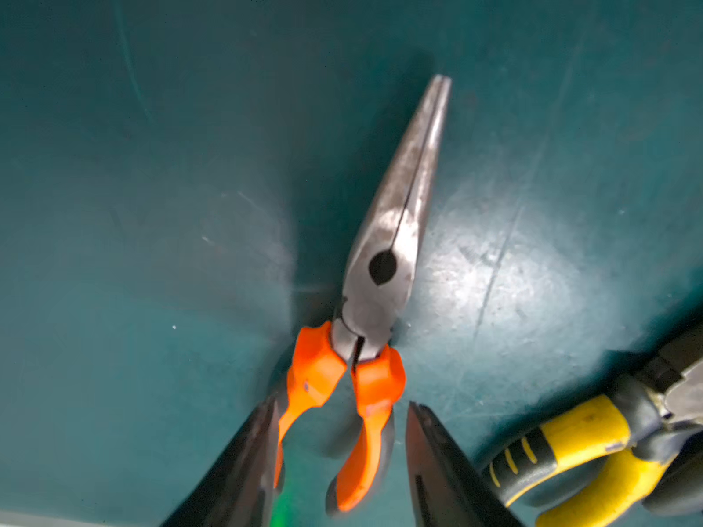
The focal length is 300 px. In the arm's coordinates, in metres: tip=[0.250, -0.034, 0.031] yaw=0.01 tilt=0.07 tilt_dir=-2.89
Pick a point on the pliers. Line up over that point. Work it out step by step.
Pliers: pixel (633, 425)
Going straight down, the gripper lands at: (347, 359)
Gap right in the picture ≈ 0.101 m
Gap up in the picture ≈ -0.009 m
Picture right, in the arm's axes = (cos(yaw), sin(yaw)) = (cos(0.01), sin(0.01)) = (1.000, 0.010)
Picture up, in the arm's axes = (-sin(yaw), cos(yaw)) = (-0.010, 1.000)
Move = gap right * picture right + gap up * picture up = 0.101 * (1.000, 0.010) + (-0.009) * (-0.010, 1.000) = (0.101, -0.008) m
New position = tip + move = (0.250, -0.034) + (0.101, -0.008) = (0.351, -0.042) m
Distance to move = sqrt(0.101^2 + (-0.008)^2) = 0.101 m
Lined up before moving (within 0.02 m)? 0.101 >= 0.02, so no
